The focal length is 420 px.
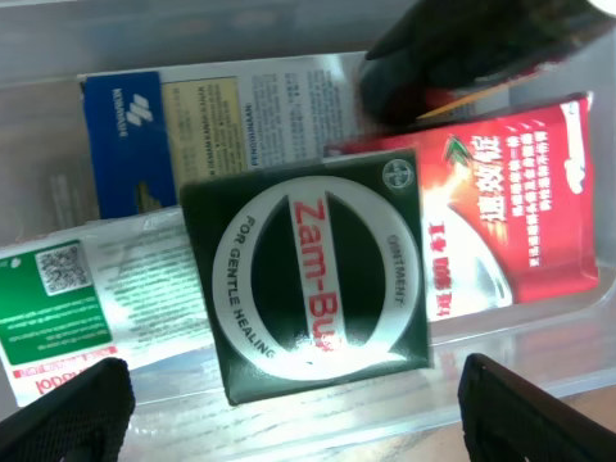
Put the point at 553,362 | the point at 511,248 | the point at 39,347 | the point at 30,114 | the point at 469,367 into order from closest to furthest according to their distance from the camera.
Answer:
the point at 469,367 → the point at 39,347 → the point at 511,248 → the point at 30,114 → the point at 553,362

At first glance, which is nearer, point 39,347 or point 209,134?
point 39,347

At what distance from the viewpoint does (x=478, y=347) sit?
0.225m

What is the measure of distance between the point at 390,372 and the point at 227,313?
0.047 meters

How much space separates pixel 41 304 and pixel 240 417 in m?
0.117

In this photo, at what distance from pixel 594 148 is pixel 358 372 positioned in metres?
0.194

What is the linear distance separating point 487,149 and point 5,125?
7.33 inches

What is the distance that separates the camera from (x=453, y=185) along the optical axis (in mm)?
135

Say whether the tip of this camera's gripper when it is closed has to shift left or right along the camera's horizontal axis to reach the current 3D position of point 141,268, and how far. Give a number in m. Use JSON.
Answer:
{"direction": "left", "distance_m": 0.044}

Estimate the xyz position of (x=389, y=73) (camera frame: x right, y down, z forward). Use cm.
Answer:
(2.7, -5.2, 13.9)

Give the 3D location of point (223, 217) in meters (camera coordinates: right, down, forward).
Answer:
(-0.021, -0.003, 0.105)

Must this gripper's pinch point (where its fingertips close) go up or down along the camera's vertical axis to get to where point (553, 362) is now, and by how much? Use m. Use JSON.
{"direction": "down", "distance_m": 0.039}

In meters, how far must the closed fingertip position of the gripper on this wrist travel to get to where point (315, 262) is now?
0.029

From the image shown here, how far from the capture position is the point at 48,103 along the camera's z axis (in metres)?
0.168

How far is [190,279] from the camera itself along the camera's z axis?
0.126m

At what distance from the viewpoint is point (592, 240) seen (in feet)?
0.487

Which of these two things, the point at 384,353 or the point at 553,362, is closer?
the point at 384,353

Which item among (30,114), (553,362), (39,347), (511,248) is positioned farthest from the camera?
(553,362)

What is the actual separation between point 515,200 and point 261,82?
9.7cm

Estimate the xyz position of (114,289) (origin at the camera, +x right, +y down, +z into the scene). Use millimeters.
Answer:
(-59, 18, 123)

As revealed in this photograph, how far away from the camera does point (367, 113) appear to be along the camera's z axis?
0.517 feet

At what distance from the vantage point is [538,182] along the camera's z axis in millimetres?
140

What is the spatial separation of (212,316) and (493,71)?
99 millimetres

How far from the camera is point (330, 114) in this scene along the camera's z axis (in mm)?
156

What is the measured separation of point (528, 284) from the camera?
147 millimetres

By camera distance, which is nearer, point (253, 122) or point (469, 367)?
point (469, 367)

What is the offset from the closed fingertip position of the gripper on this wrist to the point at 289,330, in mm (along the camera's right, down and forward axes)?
(1, -8, 13)
